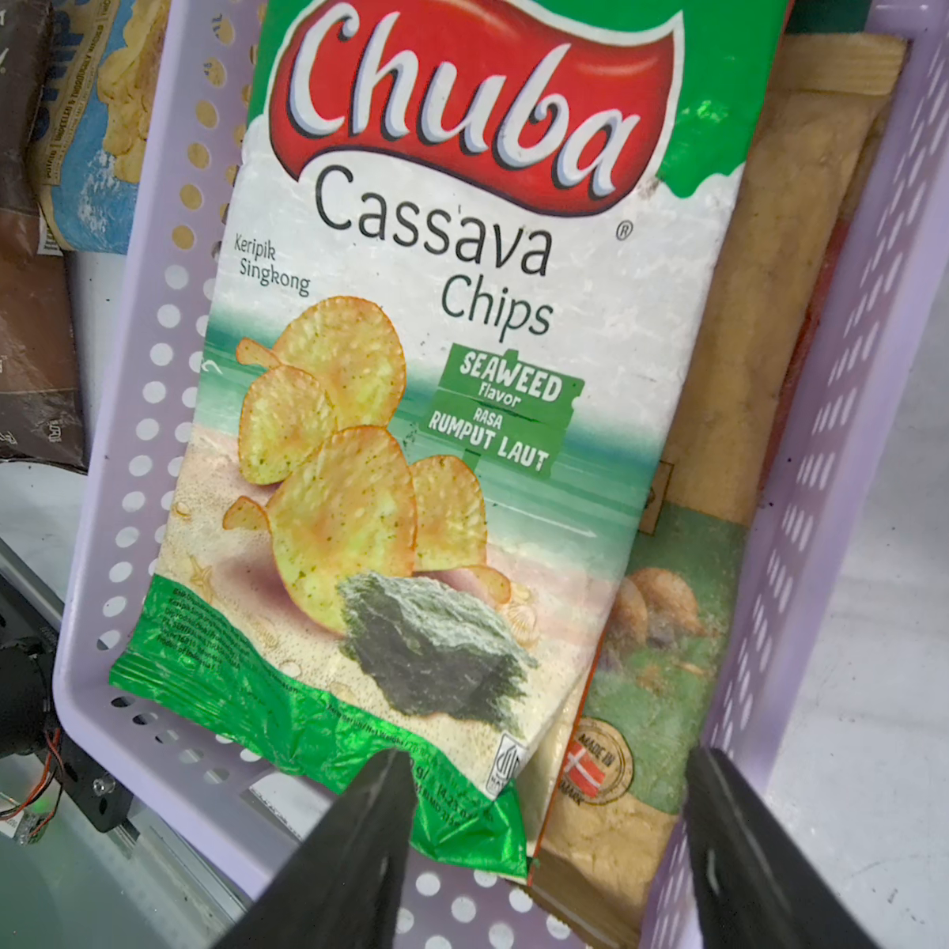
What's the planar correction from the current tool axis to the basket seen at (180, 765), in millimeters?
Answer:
141 mm left; 95 mm down
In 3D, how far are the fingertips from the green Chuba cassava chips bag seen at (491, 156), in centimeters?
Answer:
15.2 cm
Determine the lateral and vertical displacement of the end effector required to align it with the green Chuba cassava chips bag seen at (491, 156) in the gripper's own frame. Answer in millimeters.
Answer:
18 mm left; 96 mm up
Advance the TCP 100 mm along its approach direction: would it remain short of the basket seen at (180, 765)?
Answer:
no
